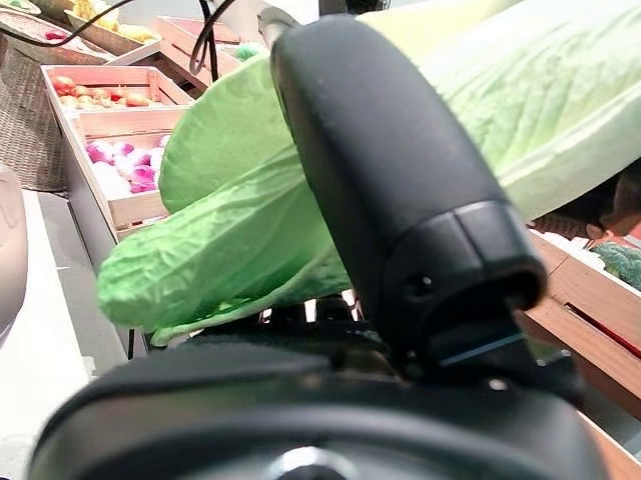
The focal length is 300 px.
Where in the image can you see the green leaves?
[231, 240]

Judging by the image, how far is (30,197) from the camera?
1116 mm

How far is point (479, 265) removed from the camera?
0.052 meters
